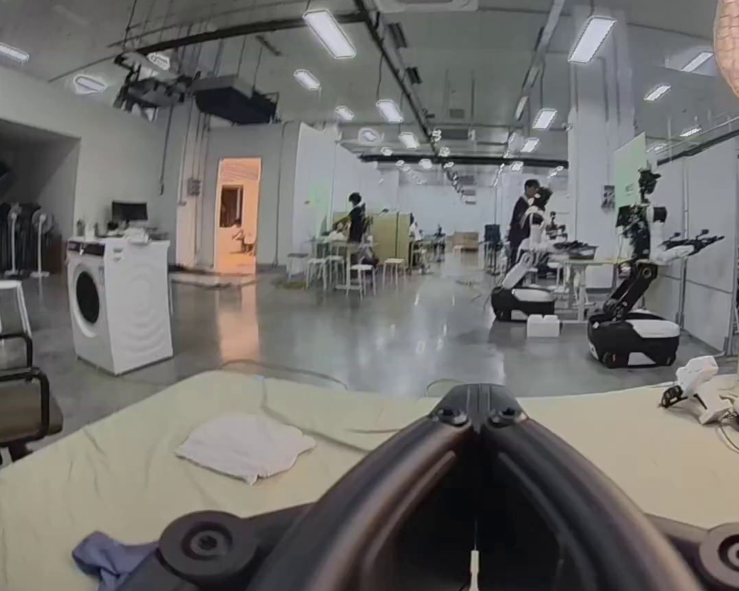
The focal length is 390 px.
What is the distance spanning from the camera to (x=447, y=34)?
21.374ft

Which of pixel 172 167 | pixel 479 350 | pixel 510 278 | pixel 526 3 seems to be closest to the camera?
pixel 479 350

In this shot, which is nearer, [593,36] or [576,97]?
[593,36]

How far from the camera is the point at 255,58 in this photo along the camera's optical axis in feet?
22.142

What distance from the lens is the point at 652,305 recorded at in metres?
3.618

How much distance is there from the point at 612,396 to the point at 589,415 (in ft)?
0.574

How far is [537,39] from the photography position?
590.0 cm

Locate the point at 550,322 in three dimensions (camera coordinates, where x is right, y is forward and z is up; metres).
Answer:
(1.703, 3.468, -0.300)

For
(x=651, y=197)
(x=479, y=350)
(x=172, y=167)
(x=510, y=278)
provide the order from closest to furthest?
1. (x=651, y=197)
2. (x=479, y=350)
3. (x=510, y=278)
4. (x=172, y=167)

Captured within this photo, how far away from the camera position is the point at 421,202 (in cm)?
764.2

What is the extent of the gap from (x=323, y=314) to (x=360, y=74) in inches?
212.20

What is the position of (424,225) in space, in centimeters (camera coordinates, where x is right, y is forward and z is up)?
(108.7, 764.7, 139.5)

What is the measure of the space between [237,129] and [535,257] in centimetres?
637.8

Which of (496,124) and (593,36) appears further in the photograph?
(496,124)

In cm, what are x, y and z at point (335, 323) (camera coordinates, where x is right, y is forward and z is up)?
(-37.3, 427.0, -29.9)

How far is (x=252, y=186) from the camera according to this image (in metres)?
7.540

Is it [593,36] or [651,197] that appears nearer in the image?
[651,197]

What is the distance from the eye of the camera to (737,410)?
686mm

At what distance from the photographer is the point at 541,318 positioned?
3561 millimetres

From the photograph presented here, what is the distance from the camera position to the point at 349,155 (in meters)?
7.675

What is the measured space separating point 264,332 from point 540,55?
6.226 meters

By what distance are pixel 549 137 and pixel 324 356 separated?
6655 millimetres

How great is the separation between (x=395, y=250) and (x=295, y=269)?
1926 mm
